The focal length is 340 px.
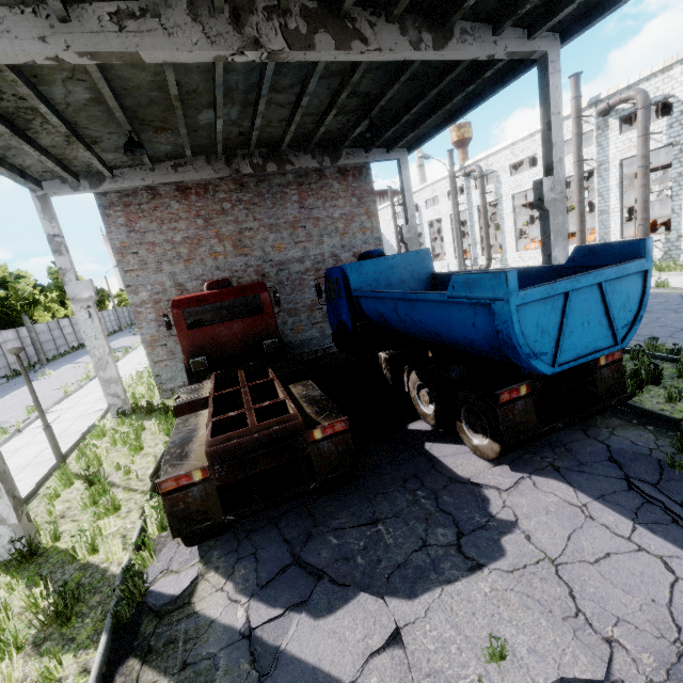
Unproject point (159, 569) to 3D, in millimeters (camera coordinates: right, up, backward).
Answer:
(-2633, -3297, -4941)

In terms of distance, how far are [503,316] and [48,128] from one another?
35.5 feet

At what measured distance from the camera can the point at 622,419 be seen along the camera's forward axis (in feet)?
20.9

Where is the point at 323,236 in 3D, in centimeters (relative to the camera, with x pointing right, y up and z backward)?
(-75, 450, -1462)

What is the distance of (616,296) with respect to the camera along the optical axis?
518 centimetres

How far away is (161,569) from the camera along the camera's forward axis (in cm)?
494

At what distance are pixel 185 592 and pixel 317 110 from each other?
12.0 metres

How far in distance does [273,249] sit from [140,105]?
6485mm

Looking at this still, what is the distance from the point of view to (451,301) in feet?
18.5

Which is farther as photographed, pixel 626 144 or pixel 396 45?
pixel 626 144

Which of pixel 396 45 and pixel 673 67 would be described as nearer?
pixel 396 45

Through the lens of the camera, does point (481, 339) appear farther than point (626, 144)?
No

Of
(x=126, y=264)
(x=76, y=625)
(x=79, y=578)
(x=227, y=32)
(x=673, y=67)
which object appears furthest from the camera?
(x=673, y=67)

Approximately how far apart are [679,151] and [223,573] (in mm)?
29691

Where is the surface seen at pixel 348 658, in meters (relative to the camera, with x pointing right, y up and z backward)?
(0.07, -3.14, -3.37)

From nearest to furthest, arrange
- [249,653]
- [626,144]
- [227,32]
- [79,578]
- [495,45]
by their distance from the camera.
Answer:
[249,653]
[79,578]
[227,32]
[495,45]
[626,144]

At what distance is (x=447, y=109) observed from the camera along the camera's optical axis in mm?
11398

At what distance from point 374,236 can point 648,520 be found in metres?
13.3

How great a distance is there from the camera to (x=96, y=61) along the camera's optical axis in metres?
5.46

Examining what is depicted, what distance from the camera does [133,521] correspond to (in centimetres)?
620

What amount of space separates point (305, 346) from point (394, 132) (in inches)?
358

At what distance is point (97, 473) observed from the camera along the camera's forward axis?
7.76 m

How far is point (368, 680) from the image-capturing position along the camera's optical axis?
319 cm
